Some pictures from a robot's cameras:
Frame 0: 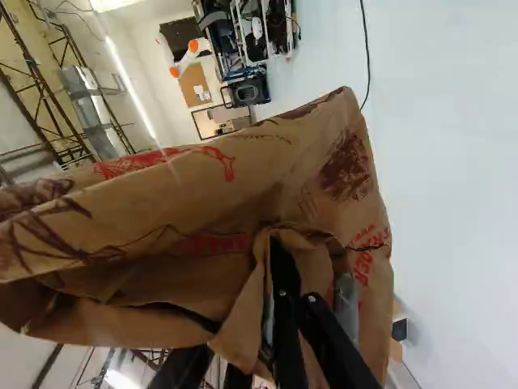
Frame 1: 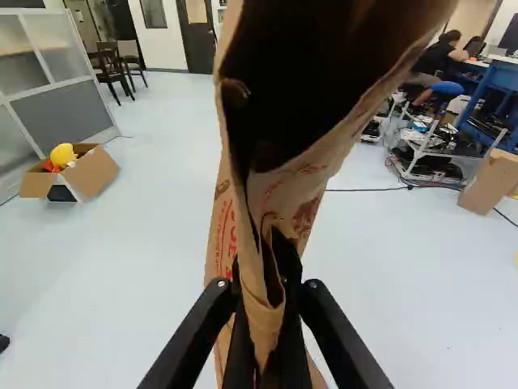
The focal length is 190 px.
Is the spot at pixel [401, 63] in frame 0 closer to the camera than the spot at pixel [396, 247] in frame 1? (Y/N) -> Y
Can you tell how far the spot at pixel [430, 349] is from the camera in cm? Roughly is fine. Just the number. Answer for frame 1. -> 79
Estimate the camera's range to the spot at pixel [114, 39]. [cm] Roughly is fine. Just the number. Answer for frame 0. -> 520
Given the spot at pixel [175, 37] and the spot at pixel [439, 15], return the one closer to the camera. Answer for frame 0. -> spot at pixel [439, 15]
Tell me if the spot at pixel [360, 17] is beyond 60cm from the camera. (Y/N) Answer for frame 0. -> Y
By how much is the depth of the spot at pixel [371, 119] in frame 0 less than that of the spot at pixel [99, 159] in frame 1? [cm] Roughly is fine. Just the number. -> 23
